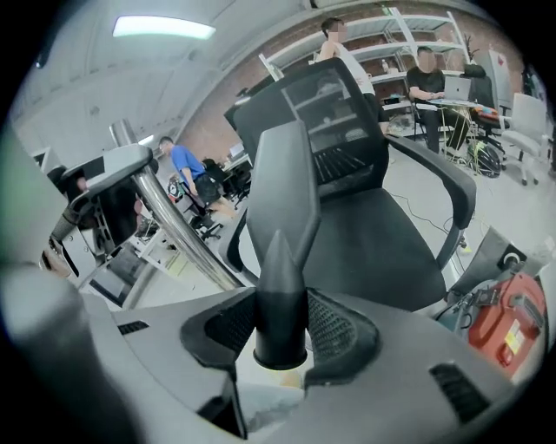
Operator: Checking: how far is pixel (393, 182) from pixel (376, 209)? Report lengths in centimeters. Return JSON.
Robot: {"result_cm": 105.4}
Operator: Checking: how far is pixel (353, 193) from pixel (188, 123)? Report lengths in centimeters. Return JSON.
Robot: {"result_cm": 468.8}
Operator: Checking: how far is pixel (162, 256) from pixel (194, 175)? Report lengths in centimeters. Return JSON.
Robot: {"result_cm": 168.4}
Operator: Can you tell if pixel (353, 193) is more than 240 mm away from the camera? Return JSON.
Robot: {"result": true}
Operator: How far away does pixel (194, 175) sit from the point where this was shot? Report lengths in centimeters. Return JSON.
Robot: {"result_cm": 153.2}
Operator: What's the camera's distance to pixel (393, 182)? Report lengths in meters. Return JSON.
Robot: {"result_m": 1.033}
